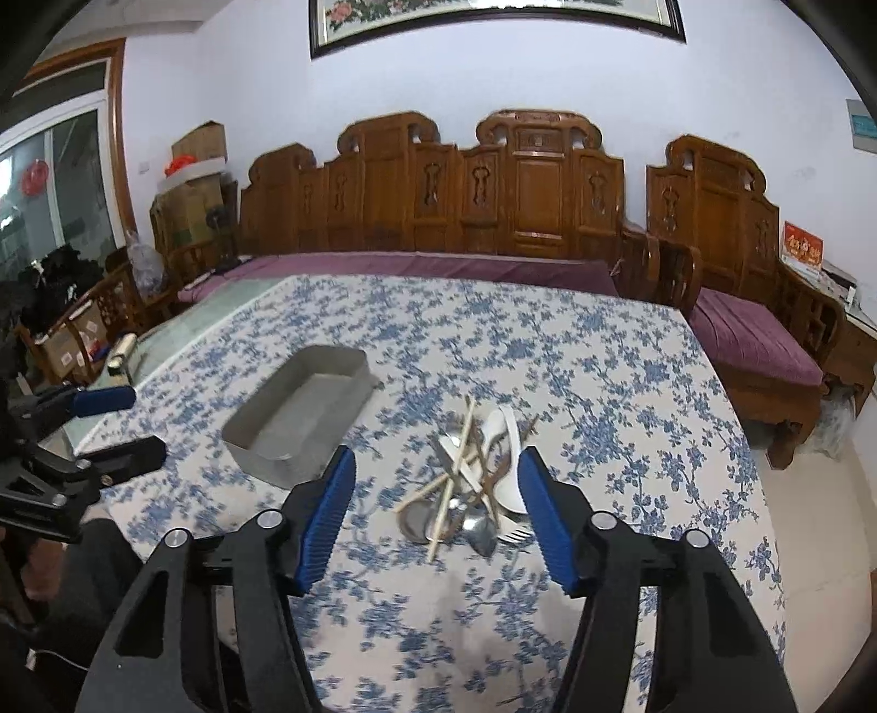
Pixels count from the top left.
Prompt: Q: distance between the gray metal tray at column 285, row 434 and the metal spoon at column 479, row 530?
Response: 27.1 cm.

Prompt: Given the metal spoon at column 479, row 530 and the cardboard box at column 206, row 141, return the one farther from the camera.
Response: The cardboard box.

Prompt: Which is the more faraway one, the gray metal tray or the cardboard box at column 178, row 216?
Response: The cardboard box.

